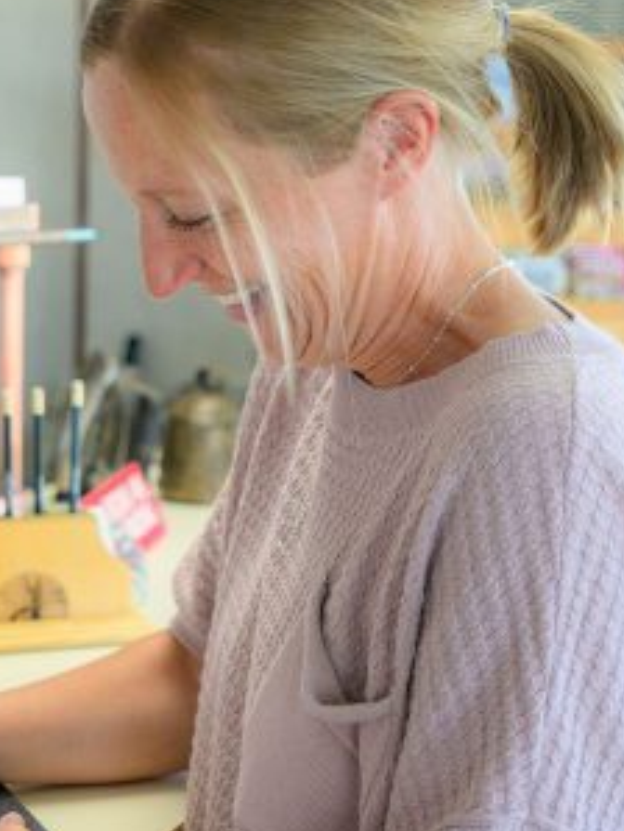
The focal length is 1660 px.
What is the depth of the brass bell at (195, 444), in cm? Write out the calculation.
Edges: (206, 368), (184, 504)
Actual size ≈ 21.6 cm
Size in the image = √((206 - 184)² + (504 - 368)²) = 138 px
Distance from the camera = focal length · actual size / size in the image = 1660 · 21.6 / 138 = 259.8 cm
